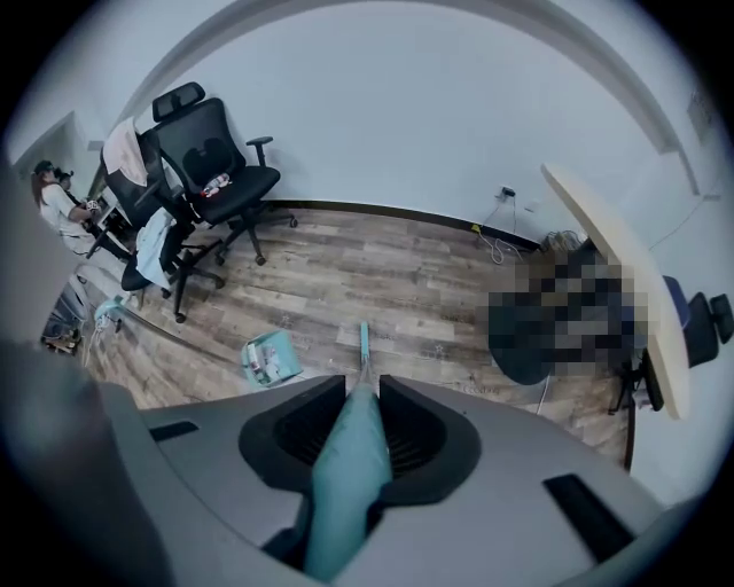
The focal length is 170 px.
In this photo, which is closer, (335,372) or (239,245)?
(335,372)

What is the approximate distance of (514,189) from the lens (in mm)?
823

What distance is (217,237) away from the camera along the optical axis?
3.999ft

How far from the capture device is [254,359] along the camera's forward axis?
0.691 meters

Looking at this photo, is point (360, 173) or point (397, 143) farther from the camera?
point (360, 173)

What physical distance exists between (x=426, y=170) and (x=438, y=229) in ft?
1.471

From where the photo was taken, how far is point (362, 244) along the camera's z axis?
1125 mm

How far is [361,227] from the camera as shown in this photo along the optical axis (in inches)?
47.58

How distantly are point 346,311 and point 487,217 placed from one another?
1.202m

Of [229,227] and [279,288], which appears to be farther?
[229,227]

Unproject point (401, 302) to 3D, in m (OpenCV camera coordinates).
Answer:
(0.196, 0.055, 0.922)

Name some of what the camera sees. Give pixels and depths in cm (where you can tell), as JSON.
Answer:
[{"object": "teal broom handle", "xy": [343, 483]}, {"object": "dustpan", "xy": [275, 351], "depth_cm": 77.6}]

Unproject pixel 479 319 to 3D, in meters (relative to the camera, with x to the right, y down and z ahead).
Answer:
(0.643, 0.154, 0.868)

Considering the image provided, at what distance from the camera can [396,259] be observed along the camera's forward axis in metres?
1.063

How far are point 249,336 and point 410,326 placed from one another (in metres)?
0.853

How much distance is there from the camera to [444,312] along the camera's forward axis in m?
0.890

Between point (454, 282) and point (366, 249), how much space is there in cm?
59.1

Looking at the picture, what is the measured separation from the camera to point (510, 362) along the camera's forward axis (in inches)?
26.79
